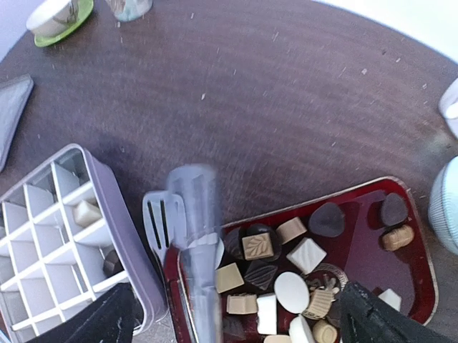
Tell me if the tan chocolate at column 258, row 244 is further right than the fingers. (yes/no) yes
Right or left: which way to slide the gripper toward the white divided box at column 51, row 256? left
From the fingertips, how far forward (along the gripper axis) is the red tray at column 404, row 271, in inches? around 3 in
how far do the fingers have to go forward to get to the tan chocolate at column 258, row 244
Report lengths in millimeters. around 84 mm
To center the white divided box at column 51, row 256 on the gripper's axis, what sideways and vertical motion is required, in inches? 7 in left; 2 in down
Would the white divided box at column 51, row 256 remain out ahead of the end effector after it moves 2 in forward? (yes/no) yes
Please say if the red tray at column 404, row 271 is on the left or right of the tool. right
